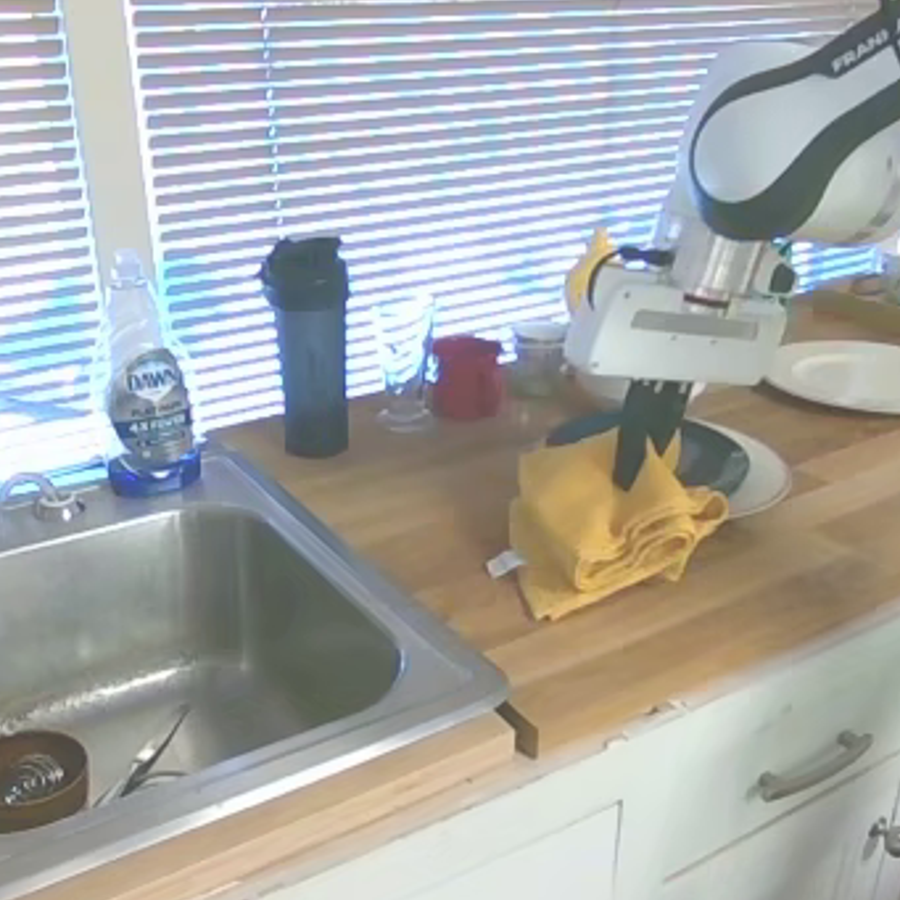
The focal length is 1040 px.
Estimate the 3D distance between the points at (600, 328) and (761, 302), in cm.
15.0
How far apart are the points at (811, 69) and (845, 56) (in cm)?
2.0
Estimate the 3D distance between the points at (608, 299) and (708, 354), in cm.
12.1
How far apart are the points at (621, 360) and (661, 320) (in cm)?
4.5
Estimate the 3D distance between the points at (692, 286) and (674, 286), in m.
0.016
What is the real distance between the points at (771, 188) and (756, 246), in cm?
14.7
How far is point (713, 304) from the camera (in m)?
0.800
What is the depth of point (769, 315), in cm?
84.6
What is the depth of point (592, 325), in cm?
78.1
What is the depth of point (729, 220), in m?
0.665
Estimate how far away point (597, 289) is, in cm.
77.7
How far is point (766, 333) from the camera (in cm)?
85.7
